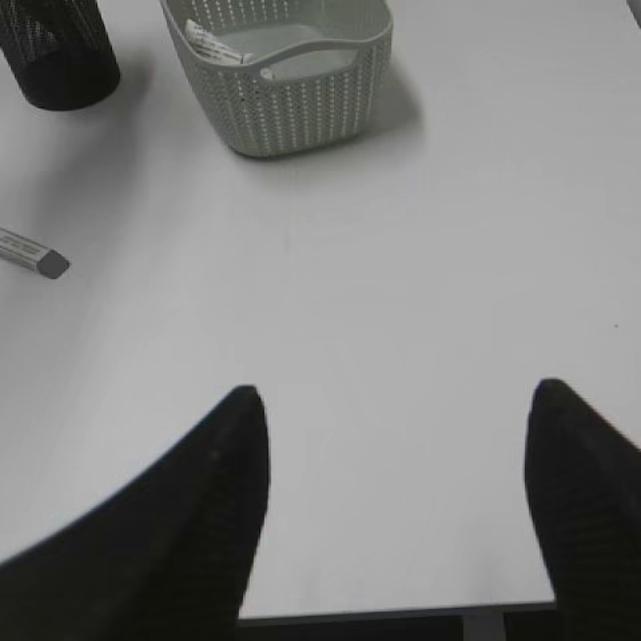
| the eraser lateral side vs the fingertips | Left. |
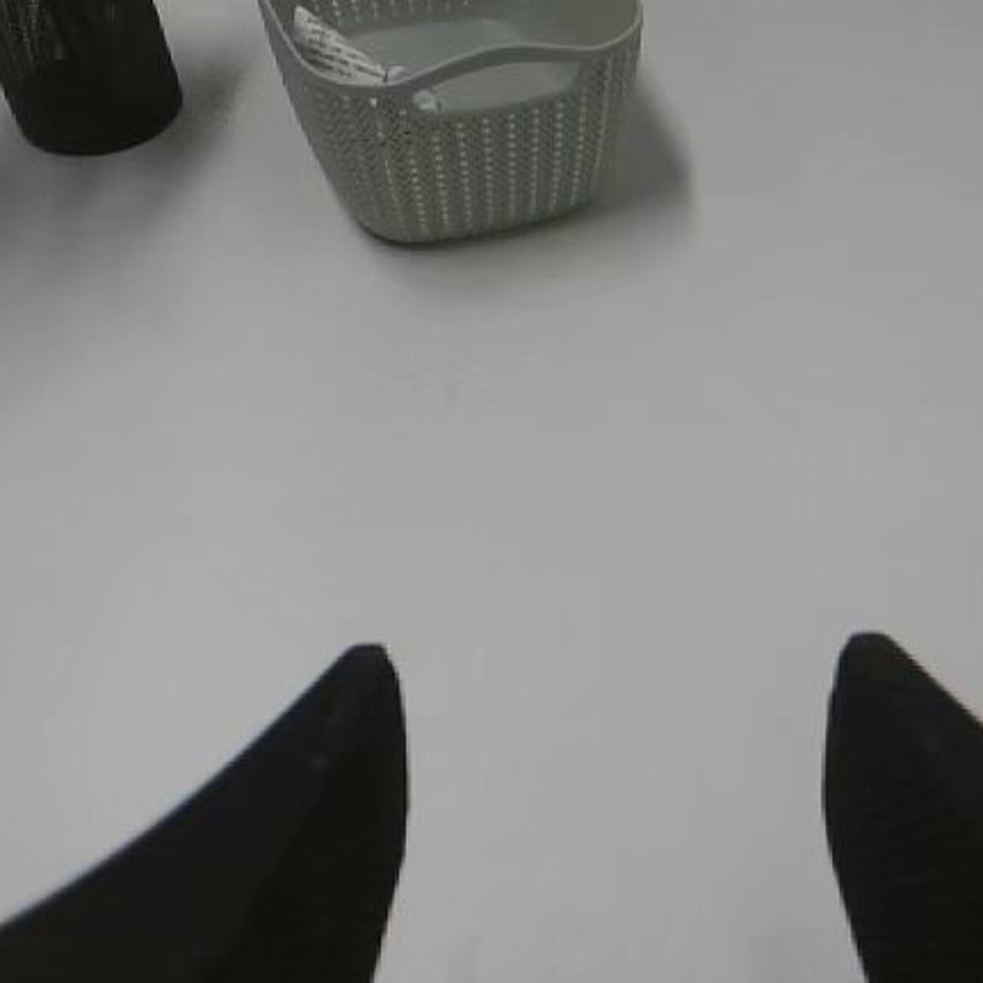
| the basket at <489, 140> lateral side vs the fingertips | Left. |
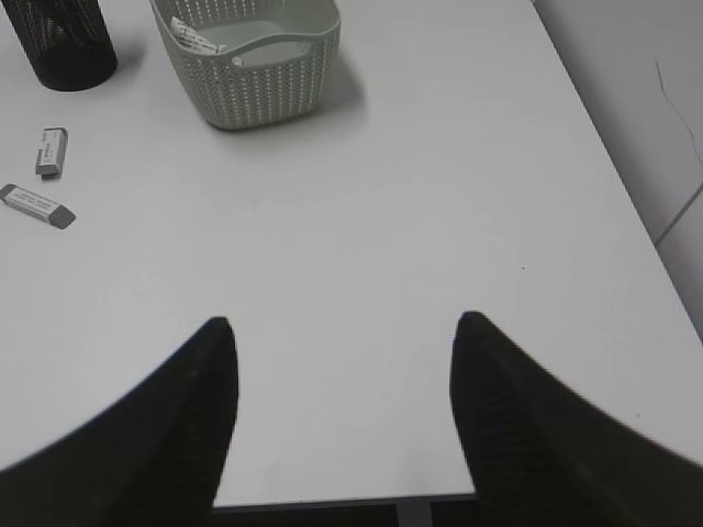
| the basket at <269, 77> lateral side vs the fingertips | Left. |
